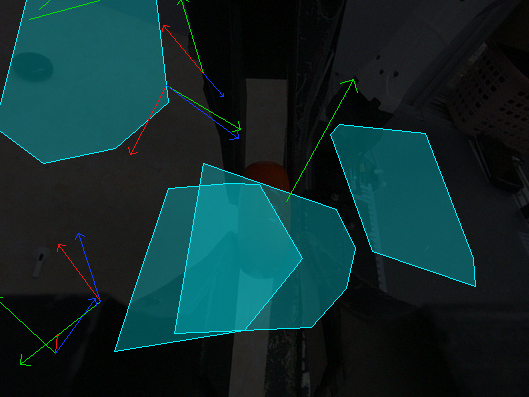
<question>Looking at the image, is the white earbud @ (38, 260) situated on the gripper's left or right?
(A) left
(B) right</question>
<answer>A</answer>
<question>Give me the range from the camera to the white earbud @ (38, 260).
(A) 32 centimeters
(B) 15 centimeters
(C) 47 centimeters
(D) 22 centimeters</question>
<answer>A</answer>
